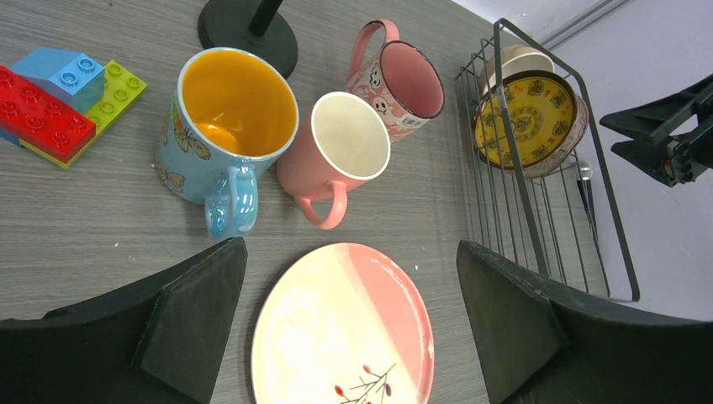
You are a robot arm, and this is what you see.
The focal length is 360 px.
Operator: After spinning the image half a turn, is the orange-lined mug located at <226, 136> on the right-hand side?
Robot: yes
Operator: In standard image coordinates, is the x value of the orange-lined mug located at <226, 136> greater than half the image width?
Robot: no
